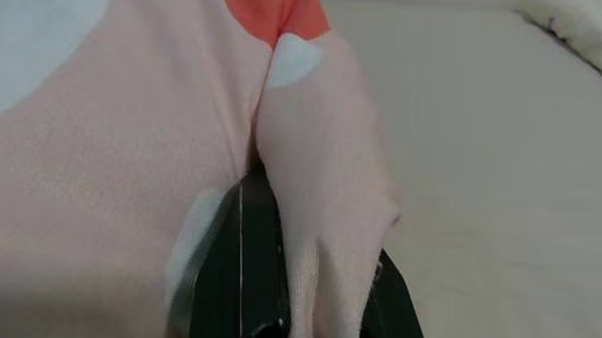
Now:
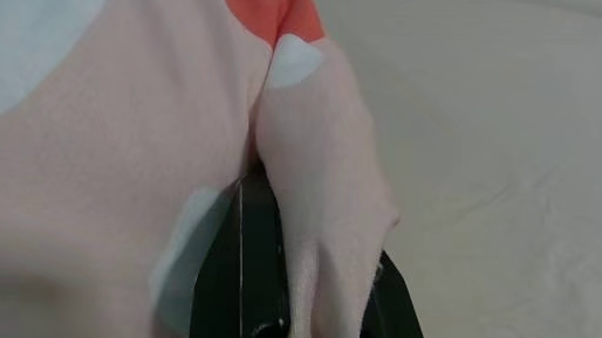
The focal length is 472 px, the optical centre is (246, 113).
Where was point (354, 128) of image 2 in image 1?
moved
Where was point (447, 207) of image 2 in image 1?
hidden
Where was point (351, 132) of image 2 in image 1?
moved
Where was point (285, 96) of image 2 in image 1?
moved
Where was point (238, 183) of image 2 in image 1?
moved
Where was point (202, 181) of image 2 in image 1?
moved
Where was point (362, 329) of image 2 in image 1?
on the gripper
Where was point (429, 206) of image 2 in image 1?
hidden
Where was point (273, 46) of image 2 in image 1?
moved
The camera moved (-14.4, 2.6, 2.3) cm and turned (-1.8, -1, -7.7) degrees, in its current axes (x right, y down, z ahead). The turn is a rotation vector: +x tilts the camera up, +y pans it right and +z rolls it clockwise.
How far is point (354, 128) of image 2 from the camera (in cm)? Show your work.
Match in image 1: it moved, so can't triangulate
Depth by eye ≈ 9.3 cm
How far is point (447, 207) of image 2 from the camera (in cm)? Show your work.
Match in image 1: hidden, so can't triangulate
Depth by eye ≈ 38.5 cm
